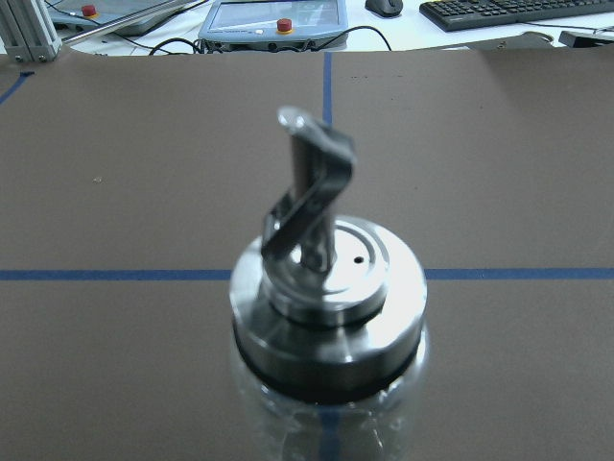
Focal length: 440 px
Input: depth of the spot at pixel <98, 24>
Report lengths in m.
Output: roughly 0.916 m
Input: depth from camera for the spot at pixel <401, 127>
Report lengths in m.
Output: roughly 0.475 m
Input: Which one's further back, the spot at pixel <214, 181> or the spot at pixel <300, 38>?
Output: the spot at pixel <300, 38>
Input: What depth would a depth sensor at the camera report for the spot at pixel <281, 282> in m?
Output: roughly 0.121 m
Input: Give me the depth of the spot at pixel <223, 107>. Report lengths in m.
Output: roughly 0.514 m
Input: What's the distance to the spot at pixel <28, 103> from the camera position in m?
Output: roughly 0.532 m
